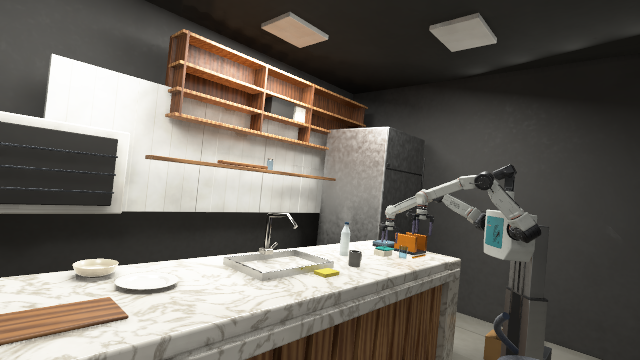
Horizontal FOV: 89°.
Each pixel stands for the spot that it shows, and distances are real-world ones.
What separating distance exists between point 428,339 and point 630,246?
7.514ft

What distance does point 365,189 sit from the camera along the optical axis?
4009 millimetres

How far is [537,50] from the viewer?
339.5 centimetres

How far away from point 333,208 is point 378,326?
7.728ft

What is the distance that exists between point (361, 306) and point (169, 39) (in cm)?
317.6

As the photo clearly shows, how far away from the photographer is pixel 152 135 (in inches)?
117.55

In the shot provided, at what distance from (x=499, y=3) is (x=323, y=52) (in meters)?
1.94

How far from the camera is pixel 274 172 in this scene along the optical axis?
3.58m

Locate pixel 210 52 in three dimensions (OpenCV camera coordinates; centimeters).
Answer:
(-111.7, -130.0, 335.4)

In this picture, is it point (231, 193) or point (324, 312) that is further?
point (231, 193)

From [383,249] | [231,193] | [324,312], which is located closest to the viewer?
[324,312]

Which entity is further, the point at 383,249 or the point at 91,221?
the point at 91,221

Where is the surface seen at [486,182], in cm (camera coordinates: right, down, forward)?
(99.1, 1.5, 195.7)

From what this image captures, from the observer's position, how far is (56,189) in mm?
2296

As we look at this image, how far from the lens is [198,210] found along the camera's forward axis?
335.5cm

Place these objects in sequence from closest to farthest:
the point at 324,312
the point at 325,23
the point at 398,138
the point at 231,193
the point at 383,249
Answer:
the point at 324,312 < the point at 383,249 < the point at 325,23 < the point at 231,193 < the point at 398,138

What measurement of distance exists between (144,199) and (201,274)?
5.285 ft

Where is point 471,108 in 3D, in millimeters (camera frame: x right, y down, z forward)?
(1975, -932, 4288)

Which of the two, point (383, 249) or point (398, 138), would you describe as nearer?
point (383, 249)

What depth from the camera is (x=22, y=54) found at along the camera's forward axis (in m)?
2.56

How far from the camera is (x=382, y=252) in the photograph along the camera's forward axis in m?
2.66

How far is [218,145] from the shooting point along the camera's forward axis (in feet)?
11.40

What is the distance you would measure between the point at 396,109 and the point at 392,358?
3.71m
